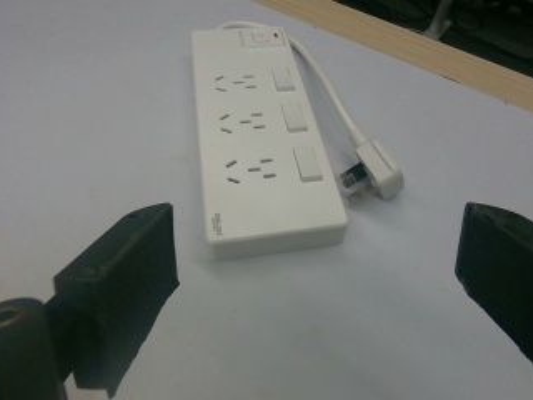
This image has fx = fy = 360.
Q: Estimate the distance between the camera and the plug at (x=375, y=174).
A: around 232 mm
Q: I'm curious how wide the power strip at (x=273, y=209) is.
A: around 84 mm
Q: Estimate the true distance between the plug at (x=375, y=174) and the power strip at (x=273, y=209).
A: around 69 mm
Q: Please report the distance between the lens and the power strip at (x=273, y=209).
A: around 220 mm
